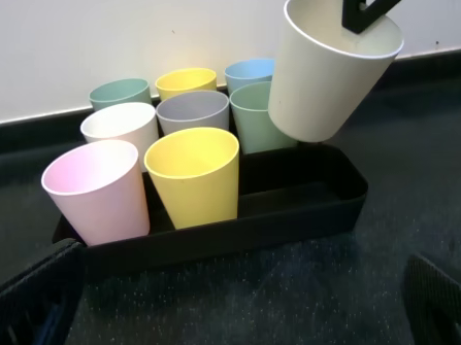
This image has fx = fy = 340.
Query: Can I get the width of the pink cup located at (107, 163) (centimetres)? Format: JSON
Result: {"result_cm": 6.5}
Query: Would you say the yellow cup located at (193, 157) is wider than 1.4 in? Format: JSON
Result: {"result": true}
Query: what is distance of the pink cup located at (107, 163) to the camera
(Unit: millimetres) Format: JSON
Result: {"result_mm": 290}
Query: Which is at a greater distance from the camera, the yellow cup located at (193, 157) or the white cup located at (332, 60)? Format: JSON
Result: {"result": "yellow cup"}
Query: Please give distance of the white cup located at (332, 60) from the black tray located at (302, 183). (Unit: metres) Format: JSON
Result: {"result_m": 0.178}
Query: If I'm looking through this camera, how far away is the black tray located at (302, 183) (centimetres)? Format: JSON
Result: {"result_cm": 35.0}
